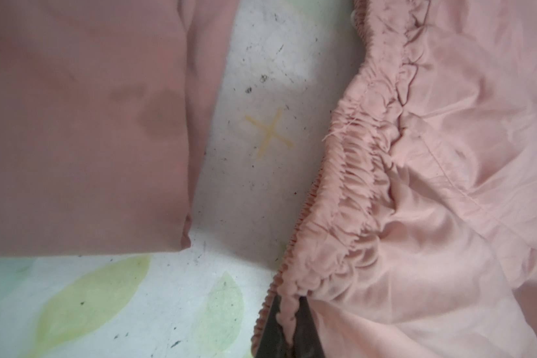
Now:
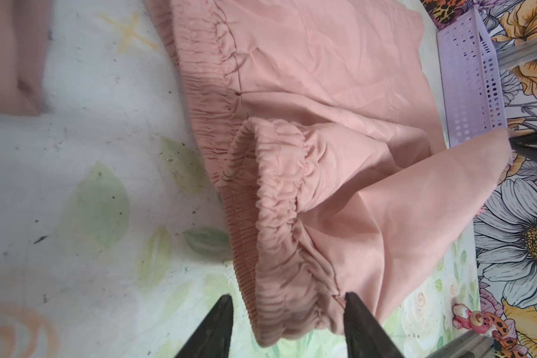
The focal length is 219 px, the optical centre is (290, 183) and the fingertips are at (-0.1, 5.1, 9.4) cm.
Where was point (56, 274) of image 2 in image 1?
out of view
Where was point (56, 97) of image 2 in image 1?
[201, 213]
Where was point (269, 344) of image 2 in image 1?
out of view
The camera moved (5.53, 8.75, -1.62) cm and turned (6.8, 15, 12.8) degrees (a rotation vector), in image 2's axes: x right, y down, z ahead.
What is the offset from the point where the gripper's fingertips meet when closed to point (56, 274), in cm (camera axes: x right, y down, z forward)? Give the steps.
Same point in image 1: out of view, so can't triangulate
Estimated depth: about 11.3 cm
Right of the camera: about -12.1 cm
Down from the camera: about 4.4 cm
From the fingertips = (right, down, depth) - fingertips = (-12.1, 4.4, 11.3) - (-0.1, 5.1, 9.4) = (-12.0, -0.7, 1.9) cm
Would closing now pinch that exact spot? no
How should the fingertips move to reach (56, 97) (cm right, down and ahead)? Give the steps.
Same point in image 1: (201, 213)
Lens distortion: small
Corrected for the turn = (201, 213) rotated by (-6.8, -15, -12.8) degrees = (135, 277)
Parallax in y = 277 - 97 = 180 px
Pixels from centre = 277 - 183 = 94 px
Depth = (focal length * move down - pixels from centre * move ahead) / parallax = (219 * 8.75 - 94 * (-1.62)) / 180 = (1916.25 - (-152.28)) / 180 = 2068.53 / 180 = 11.5 cm
Right of the camera: about -12.3 cm
Down from the camera: about -4.2 cm
From the fingertips = (right, down, depth) - fingertips = (-12.3, -4.2, 11.5) - (-0.1, 5.1, 9.4) = (-12.2, -9.3, 2.1) cm
Would closing now pinch that exact spot? no
